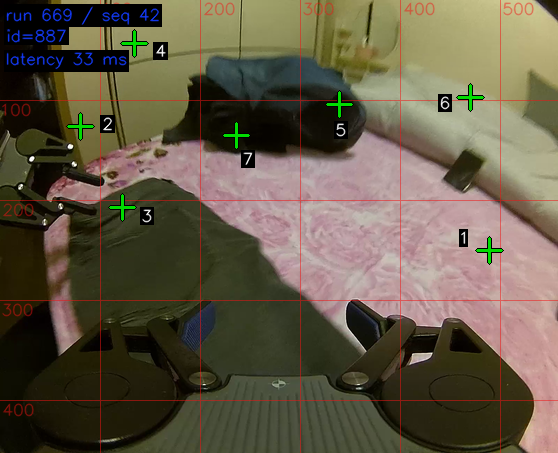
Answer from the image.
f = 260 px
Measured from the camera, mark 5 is 50.4 centimetres away.
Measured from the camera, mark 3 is 30.5 centimetres away.
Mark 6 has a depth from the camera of 89.1 centimetres.
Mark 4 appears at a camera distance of 97.2 centimetres.
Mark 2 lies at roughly 105.4 centimetres from the camera.
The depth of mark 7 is 56.9 centimetres.
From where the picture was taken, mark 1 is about 33.8 centimetres away.
